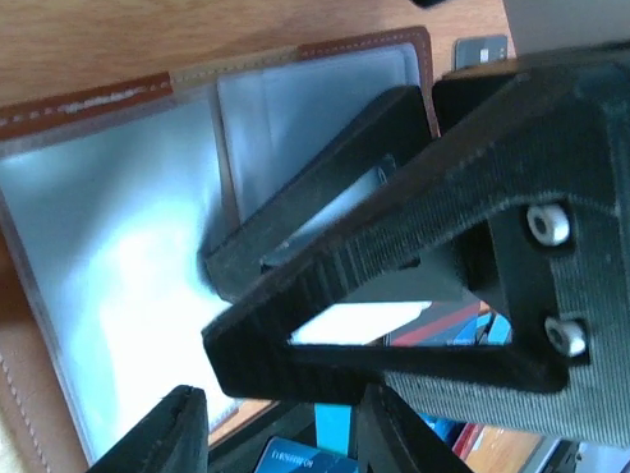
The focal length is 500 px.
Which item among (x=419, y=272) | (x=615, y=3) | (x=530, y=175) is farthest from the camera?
(x=419, y=272)

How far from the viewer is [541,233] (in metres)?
0.085

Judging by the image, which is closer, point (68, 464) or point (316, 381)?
point (316, 381)

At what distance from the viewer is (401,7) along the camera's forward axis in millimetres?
190

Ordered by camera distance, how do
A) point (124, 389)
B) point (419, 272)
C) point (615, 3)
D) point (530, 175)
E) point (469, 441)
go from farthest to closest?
point (469, 441), point (419, 272), point (124, 389), point (615, 3), point (530, 175)

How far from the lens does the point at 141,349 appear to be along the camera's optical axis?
0.131 m

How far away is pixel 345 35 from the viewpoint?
169 mm

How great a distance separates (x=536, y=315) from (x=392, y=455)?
0.039 m

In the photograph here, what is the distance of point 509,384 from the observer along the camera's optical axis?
0.094 m

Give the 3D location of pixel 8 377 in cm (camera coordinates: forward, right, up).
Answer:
(10.6, -6.8, -3.2)

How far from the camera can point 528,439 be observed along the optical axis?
454 mm

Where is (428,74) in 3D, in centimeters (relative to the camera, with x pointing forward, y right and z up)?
(21.0, 4.7, 6.7)

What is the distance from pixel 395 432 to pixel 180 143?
8.9cm

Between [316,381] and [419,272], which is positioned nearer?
[316,381]

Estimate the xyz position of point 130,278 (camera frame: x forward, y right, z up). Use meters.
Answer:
(0.125, -0.047, -0.011)

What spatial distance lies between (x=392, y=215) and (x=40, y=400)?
0.093 meters

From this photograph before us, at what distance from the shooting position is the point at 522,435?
17.17 inches

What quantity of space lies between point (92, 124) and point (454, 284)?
0.110 metres

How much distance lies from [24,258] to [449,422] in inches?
9.88

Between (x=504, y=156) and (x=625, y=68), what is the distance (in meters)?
0.020

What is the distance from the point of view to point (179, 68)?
0.407 feet

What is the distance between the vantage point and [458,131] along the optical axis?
0.288 feet

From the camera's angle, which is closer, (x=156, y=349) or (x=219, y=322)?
(x=219, y=322)
